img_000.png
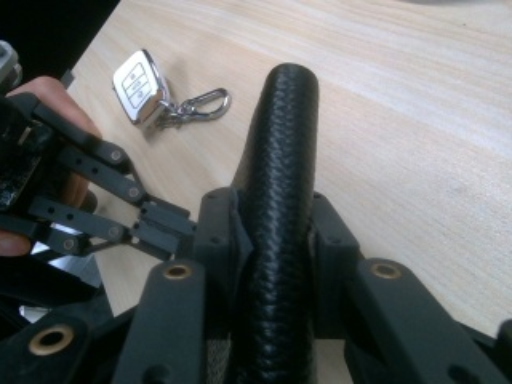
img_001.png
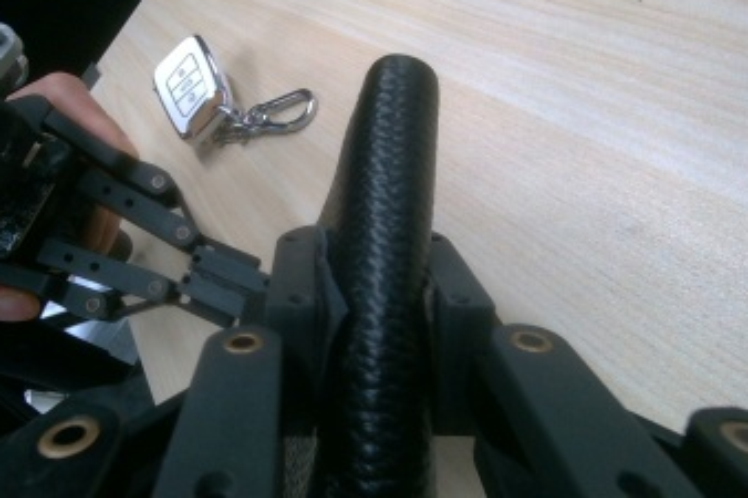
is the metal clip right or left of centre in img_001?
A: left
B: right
A
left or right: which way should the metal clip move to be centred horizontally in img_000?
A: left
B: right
B
